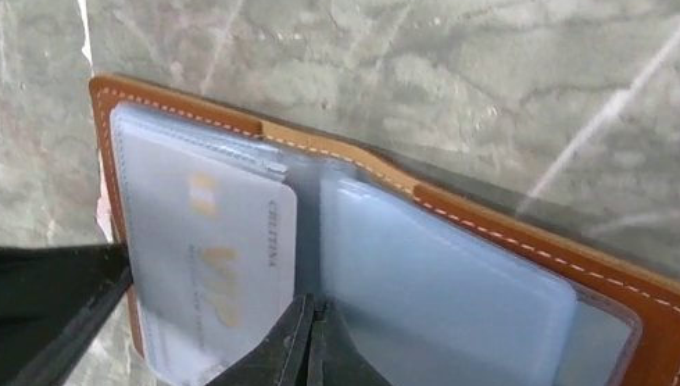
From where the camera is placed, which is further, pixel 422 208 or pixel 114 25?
pixel 114 25

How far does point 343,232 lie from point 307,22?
0.046m

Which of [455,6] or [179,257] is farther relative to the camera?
[179,257]

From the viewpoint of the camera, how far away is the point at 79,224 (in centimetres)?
20.8

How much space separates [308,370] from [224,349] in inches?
3.21

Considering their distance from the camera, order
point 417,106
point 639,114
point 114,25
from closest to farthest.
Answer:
point 639,114 → point 417,106 → point 114,25

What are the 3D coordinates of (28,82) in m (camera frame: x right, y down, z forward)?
(-0.098, -0.035, 0.191)

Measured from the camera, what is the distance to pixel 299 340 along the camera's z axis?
0.108 m

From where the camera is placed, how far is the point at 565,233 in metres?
0.119

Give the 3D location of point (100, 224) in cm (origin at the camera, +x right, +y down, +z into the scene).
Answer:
(-8.0, 1.1, 20.1)

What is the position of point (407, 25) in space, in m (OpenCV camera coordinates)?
(0.013, -0.032, 0.120)

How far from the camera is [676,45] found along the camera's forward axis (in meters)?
0.098

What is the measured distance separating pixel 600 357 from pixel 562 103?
0.050 m

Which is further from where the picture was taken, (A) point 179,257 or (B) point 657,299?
(A) point 179,257

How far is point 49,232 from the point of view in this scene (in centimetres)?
22.0

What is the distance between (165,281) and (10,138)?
0.284 ft

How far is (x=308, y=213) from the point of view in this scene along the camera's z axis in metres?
0.138

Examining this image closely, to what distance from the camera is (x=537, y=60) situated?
11.0 centimetres

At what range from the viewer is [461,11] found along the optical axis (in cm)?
11.4

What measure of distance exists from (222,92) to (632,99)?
92mm

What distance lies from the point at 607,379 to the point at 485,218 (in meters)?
0.040

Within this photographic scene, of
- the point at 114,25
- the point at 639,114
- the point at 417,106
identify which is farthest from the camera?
the point at 114,25

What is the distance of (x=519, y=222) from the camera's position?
0.120 metres
